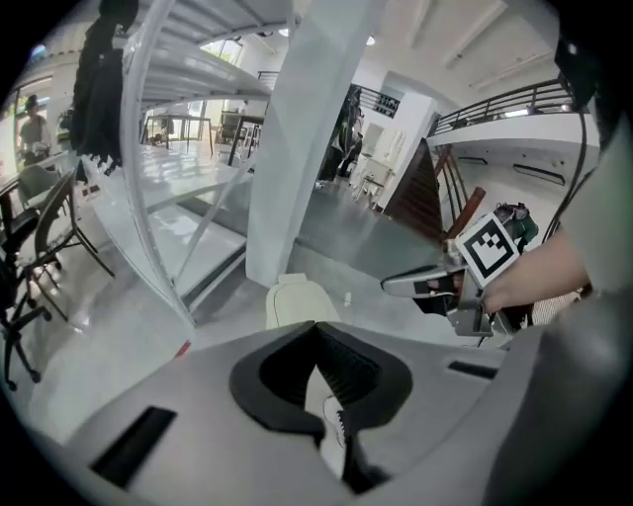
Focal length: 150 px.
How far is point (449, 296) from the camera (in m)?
0.16
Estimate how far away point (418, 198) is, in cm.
260.4
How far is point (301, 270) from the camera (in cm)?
101.9
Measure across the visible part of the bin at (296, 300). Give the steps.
True span: about 20.5 cm
Opposite edges: (265, 302), (327, 295)
Apparent span = sqrt((327 - 265)^2 + (302 - 295)^2) = 62 px
